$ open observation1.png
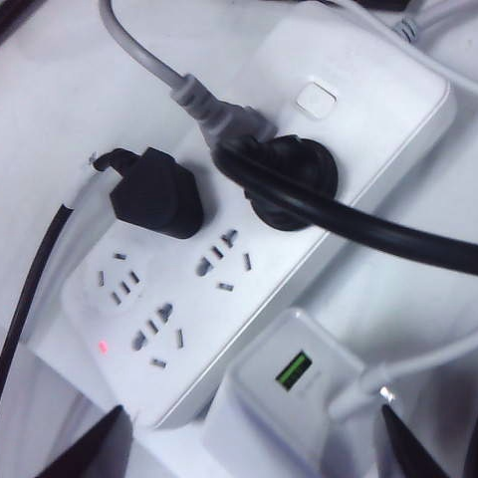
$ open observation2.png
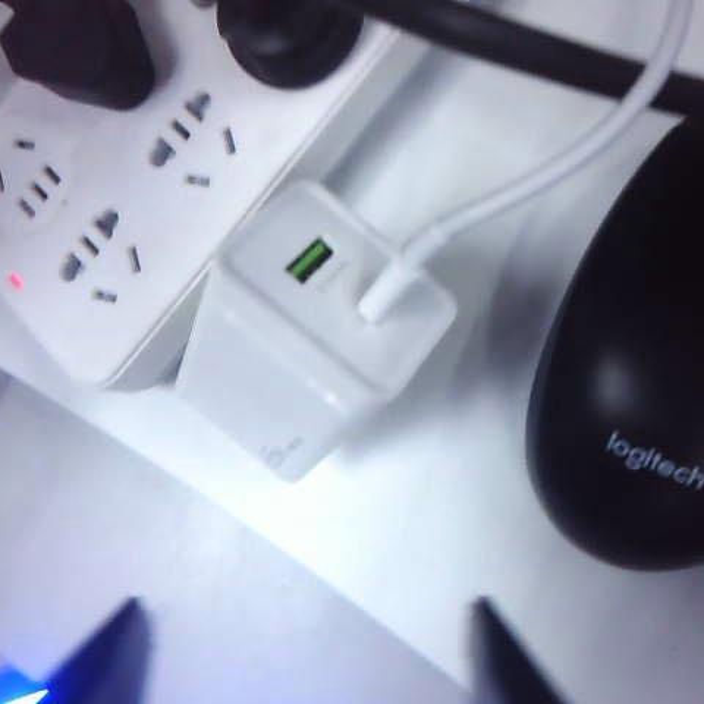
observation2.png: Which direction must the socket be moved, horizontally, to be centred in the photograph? right
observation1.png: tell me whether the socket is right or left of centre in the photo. right
